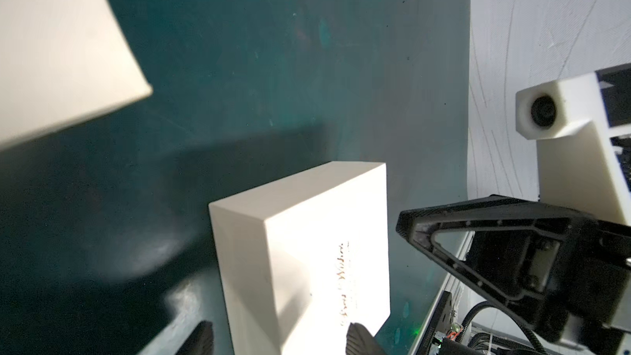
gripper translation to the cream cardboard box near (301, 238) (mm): right: 7, up: 32, forward: 13
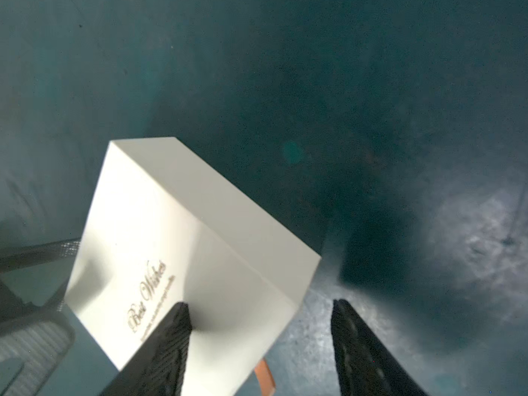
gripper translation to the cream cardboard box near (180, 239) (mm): left: 29, up: 23, forward: 14
